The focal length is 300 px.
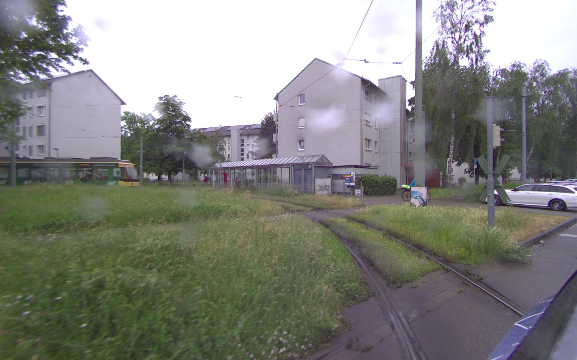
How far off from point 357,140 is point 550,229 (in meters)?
22.9

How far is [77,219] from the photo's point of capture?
824 cm

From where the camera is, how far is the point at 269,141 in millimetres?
68360

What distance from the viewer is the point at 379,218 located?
10002 mm

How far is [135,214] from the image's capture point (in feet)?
31.4

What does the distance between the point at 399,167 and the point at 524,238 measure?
2800cm

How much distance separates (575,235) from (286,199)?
13.3 metres

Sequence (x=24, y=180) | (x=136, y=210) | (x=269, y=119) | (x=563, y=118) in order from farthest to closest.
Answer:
(x=269, y=119), (x=563, y=118), (x=24, y=180), (x=136, y=210)

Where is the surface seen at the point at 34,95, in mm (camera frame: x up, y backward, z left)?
(11150, -42764, 35862)

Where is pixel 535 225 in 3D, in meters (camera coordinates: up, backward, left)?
(-1.38, -8.75, -7.37)

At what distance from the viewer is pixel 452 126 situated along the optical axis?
24889 millimetres

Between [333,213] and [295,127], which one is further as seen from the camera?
[295,127]

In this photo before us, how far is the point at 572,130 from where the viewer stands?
40.3 metres

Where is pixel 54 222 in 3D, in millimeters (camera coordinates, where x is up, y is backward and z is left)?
(-1190, -8013, 6172)

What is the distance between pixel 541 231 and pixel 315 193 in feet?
40.4

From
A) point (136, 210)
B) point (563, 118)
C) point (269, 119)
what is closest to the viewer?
point (136, 210)

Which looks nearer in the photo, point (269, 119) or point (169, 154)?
point (169, 154)

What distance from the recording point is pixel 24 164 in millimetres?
30953

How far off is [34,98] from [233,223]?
51394mm

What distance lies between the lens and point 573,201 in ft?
53.1

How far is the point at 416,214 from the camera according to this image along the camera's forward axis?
8900 millimetres

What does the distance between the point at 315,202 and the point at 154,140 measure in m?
32.8
